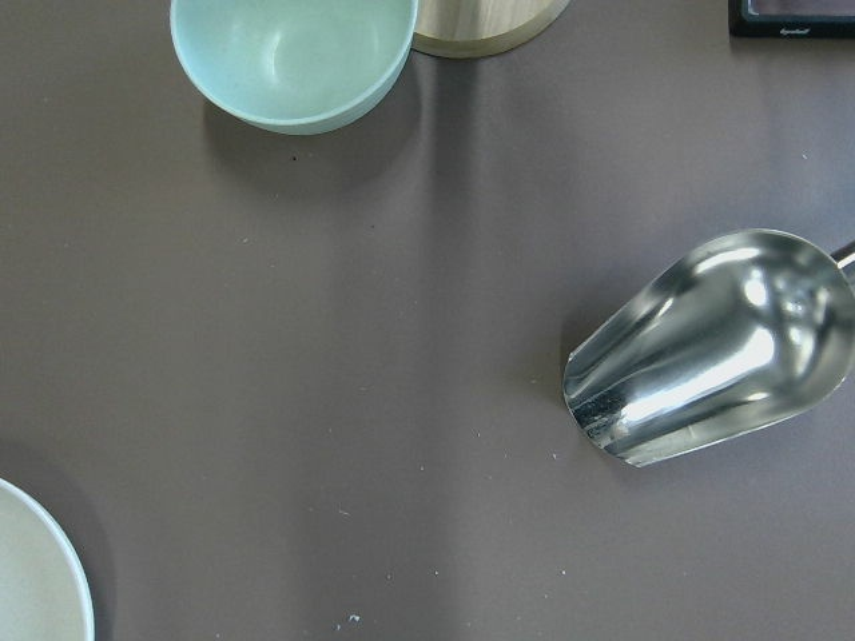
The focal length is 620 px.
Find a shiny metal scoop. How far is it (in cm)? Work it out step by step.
Position in the image: (738, 339)
Edges: (686, 255), (747, 430)
Span in pixels = √((747 − 686)² + (430 − 255)²) = 185 px
Actual span ≈ 9.6 cm
Depth = focal length × actual span ÷ span in pixels = 620 × 9.6 ÷ 185 = 32.2 cm
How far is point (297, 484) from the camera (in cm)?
35.5
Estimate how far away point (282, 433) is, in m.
0.36
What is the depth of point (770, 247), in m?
0.31
